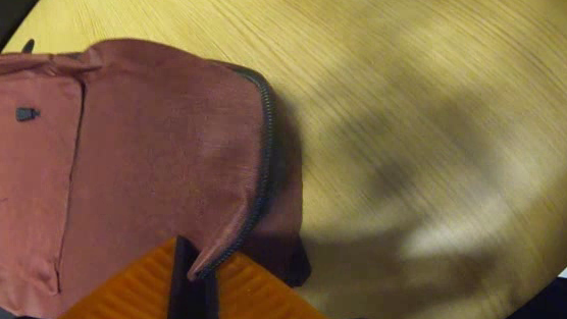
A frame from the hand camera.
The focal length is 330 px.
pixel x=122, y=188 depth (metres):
0.187
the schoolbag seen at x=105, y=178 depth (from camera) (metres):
0.194
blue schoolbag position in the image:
no blue schoolbag visible
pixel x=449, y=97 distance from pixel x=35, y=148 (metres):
0.325
